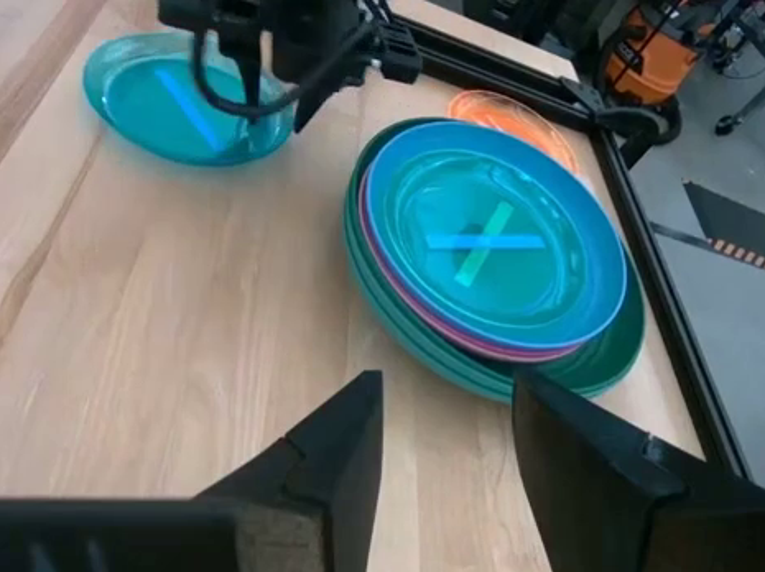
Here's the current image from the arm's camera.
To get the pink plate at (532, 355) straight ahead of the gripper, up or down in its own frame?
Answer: down
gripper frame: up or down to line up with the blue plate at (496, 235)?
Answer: down
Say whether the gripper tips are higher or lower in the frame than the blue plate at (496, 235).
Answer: lower
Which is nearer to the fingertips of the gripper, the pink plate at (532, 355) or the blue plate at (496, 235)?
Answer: pink plate
